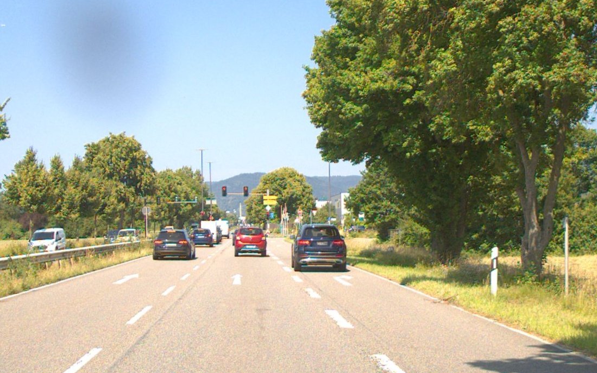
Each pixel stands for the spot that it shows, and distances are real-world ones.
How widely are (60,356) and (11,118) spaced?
46.4 m

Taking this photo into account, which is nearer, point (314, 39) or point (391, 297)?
point (391, 297)

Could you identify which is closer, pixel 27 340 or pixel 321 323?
pixel 27 340

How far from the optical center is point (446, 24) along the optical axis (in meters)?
19.6

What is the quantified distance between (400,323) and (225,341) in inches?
145

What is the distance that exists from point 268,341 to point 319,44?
23669mm

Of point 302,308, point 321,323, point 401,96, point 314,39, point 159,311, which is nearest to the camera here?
point 321,323

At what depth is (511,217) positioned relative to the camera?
6789cm

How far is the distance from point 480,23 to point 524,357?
8886 millimetres

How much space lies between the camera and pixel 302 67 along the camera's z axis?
35.6 metres

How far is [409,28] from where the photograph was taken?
23295 millimetres

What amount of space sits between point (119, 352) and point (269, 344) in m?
1.99

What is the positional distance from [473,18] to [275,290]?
7.98 m

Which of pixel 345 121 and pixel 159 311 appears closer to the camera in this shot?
pixel 159 311

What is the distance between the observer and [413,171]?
34.2 m

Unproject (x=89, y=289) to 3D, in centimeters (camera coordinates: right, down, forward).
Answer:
(-513, 240, 2131)

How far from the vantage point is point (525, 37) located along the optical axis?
688 inches

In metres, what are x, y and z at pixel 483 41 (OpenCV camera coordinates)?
(4.07, -3.04, 19.67)

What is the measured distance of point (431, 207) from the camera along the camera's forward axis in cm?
3378

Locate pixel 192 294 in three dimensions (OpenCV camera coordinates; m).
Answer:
(-2.44, 2.36, 19.96)

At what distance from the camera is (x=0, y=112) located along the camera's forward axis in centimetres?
5364

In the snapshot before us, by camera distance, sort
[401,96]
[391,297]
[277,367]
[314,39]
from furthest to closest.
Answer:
[314,39]
[401,96]
[391,297]
[277,367]

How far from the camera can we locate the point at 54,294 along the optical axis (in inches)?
780
